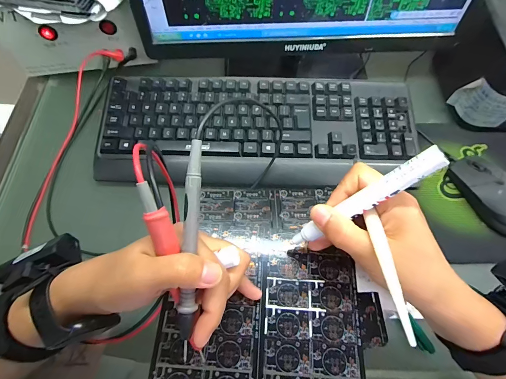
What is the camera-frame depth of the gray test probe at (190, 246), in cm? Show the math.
Edges: (192, 140), (186, 343)
True span parallel to the image plane ≈ 13.3 cm
Apparent span = sqrt((192 - 186)^2 + (343 - 140)^2) = 203 px
Focal length ≈ 300 px
Depth = focal length * true span / apparent span = 300 * 13.3 / 203 = 19.7 cm
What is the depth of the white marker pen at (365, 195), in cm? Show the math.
Edges: (291, 240), (444, 154)
True span parallel to the image plane ≈ 13.2 cm
Apparent span = sqrt((444 - 291)^2 + (240 - 154)^2) = 176 px
Depth = focal length * true span / apparent span = 300 * 13.2 / 176 = 22.5 cm
